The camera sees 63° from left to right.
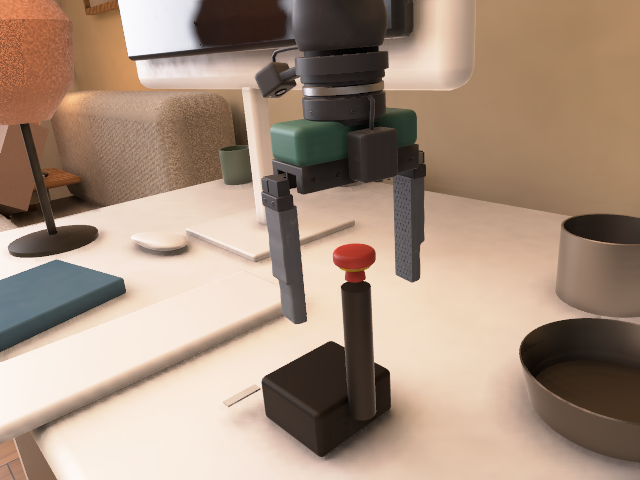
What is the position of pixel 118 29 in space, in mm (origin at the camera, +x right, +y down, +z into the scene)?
(-997, -1041, 2585)

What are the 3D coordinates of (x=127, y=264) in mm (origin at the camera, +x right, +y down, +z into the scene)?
(-362, 46, 984)

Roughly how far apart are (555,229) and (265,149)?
0.581 metres

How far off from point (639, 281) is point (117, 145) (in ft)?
6.385

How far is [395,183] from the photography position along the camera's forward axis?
461 millimetres

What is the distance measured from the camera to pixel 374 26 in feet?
1.197

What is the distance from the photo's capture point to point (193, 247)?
3.434ft

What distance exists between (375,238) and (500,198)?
0.423 m

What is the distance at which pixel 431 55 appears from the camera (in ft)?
2.179

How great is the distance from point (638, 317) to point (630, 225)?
0.469ft

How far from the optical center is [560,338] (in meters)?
0.583

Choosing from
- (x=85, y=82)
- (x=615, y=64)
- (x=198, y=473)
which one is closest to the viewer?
(x=198, y=473)

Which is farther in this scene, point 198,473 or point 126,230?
point 126,230

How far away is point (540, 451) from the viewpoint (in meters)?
0.470

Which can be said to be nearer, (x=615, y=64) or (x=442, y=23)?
(x=442, y=23)

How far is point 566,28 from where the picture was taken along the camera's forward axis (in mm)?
1049

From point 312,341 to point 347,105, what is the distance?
1.248ft

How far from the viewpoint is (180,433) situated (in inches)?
20.76

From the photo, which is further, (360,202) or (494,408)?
(360,202)

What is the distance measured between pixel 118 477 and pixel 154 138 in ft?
5.002

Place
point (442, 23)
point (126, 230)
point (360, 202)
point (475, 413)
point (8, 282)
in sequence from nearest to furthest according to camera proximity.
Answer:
1. point (475, 413)
2. point (442, 23)
3. point (8, 282)
4. point (126, 230)
5. point (360, 202)

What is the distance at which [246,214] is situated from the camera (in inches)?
46.64

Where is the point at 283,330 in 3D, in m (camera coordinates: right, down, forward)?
(-0.049, 0.123, 0.708)
